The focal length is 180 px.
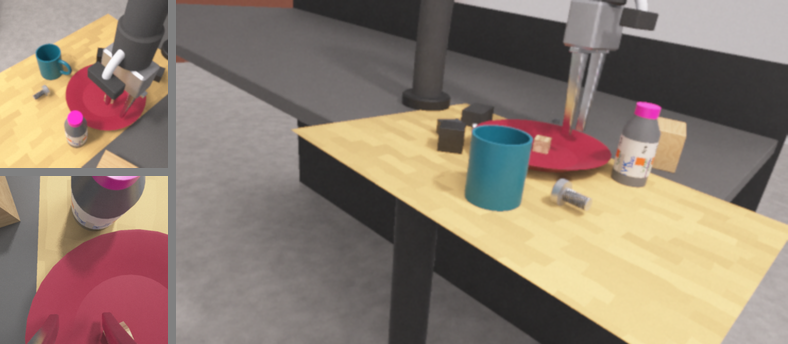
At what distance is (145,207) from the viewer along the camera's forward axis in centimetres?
19.5

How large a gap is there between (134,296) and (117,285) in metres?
0.021

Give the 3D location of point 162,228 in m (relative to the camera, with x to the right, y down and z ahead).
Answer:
(0.083, -0.033, 0.196)

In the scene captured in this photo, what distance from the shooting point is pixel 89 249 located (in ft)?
0.564

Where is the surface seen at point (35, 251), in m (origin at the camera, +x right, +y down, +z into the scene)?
(-0.050, -0.009, 0.188)

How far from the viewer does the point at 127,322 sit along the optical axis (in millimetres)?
191

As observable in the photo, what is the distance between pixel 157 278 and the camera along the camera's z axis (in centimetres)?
19.1

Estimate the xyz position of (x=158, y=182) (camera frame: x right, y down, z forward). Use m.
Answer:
(0.079, -0.081, 0.195)

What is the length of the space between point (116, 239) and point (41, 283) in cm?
8.1

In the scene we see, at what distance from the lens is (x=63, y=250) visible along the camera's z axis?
19.0cm

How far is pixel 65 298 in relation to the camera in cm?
18.0

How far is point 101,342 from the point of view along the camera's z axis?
0.623 ft

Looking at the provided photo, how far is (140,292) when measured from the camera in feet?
0.629

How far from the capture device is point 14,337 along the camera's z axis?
0.618 feet
